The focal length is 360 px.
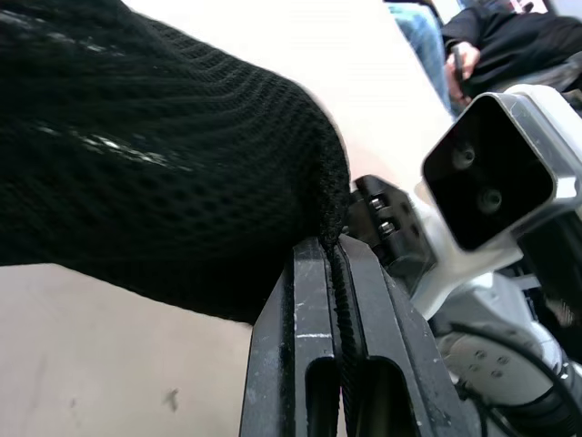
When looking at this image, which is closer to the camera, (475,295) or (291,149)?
(291,149)

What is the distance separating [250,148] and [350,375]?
2.03 inches

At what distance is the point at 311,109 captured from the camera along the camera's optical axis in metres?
0.106

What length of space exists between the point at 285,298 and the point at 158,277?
30mm

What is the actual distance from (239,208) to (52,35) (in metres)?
0.046

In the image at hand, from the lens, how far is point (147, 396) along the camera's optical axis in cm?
14.9

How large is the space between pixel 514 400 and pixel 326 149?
208 millimetres

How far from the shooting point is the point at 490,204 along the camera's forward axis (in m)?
0.112

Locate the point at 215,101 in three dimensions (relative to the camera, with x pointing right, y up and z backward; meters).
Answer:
(-0.017, 0.026, -0.080)

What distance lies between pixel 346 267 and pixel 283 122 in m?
0.044

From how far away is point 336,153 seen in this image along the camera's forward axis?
0.353 ft

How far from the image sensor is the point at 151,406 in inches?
5.86

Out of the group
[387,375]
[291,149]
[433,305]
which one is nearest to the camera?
[387,375]

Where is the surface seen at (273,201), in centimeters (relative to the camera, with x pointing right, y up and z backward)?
(-0.4, 0.4, -8.3)

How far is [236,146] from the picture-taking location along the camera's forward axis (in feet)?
0.260

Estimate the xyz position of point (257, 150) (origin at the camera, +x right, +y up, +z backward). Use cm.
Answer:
(-0.8, 1.6, -8.4)

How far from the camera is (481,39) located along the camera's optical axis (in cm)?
100.2

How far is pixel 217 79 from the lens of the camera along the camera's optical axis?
0.286ft

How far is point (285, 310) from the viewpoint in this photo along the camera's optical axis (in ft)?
0.220

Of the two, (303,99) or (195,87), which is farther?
(303,99)

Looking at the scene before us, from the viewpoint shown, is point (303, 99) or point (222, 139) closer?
point (222, 139)

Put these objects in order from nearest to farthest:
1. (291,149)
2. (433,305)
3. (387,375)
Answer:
(387,375) < (291,149) < (433,305)

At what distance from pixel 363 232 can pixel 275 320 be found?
0.254 ft
